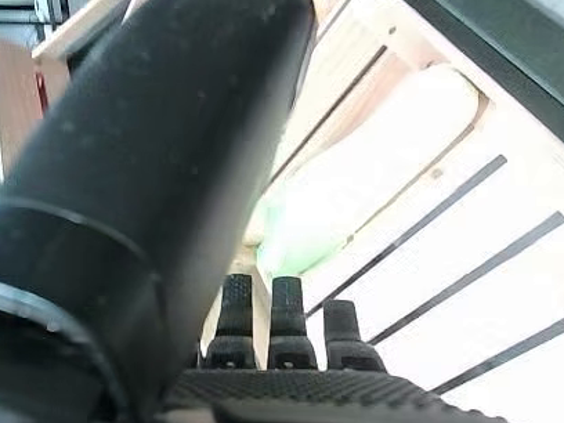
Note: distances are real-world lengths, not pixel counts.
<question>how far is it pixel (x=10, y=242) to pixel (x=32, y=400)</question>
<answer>1.9 cm</answer>
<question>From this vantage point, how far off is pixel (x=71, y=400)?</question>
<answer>4.8 cm</answer>
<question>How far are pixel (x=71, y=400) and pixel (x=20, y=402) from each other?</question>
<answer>0.6 cm</answer>
